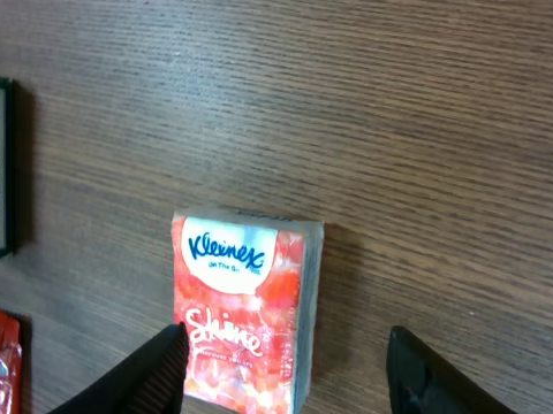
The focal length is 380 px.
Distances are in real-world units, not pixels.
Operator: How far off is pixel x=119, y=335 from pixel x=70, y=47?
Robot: approximately 14.3 cm
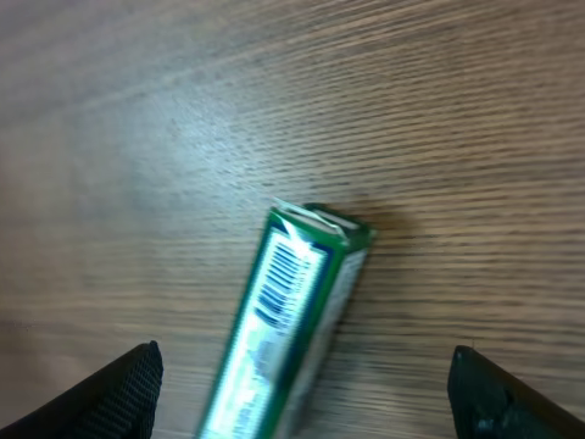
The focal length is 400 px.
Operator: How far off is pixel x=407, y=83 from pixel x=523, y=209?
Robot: approximately 5.4 cm
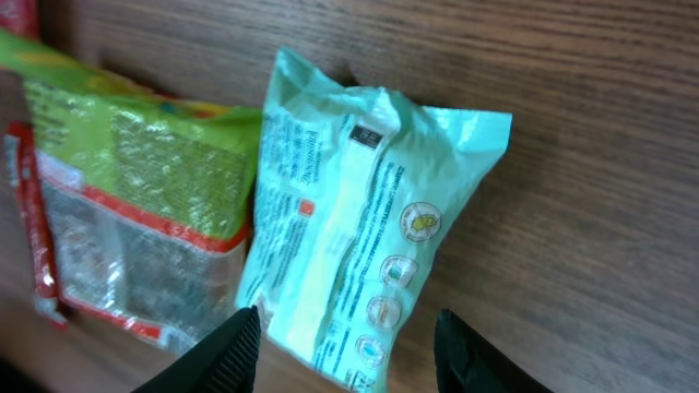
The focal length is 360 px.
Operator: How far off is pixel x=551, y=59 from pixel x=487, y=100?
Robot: approximately 2.2 cm
